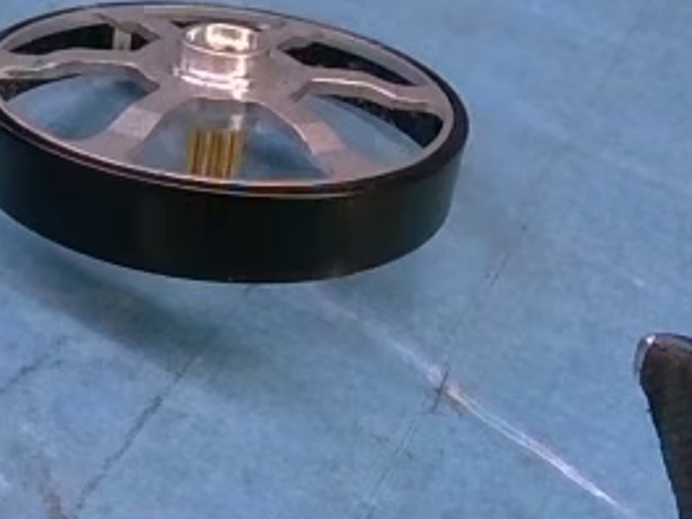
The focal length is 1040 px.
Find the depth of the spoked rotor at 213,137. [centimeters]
16.5 cm or so.
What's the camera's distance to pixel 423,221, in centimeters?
Roughly 16.6 cm from the viewpoint.
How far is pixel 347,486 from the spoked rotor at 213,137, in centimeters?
That's roughly 5.8 cm.
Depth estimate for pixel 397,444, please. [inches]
Its depth is about 6.5 in.
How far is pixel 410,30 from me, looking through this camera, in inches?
That's 9.6 in.
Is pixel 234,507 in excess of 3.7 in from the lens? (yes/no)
Yes.
